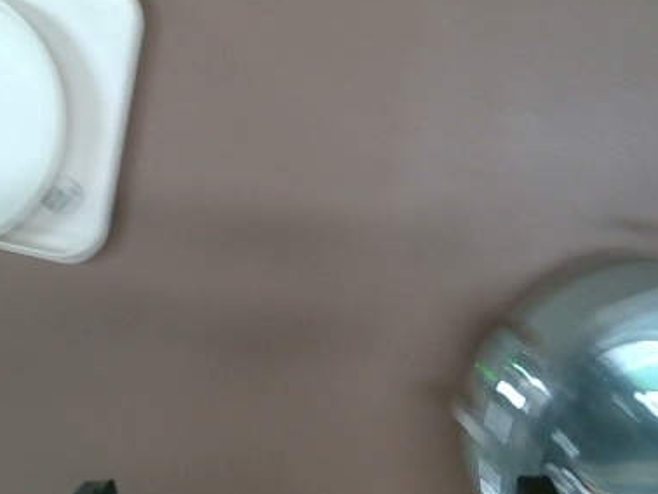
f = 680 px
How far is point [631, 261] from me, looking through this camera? About 18.6 in.
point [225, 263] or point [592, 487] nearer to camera Point [592, 487].
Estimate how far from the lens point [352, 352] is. About 20.4 in.
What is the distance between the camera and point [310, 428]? About 20.8 in.
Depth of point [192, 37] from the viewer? About 20.0 in.
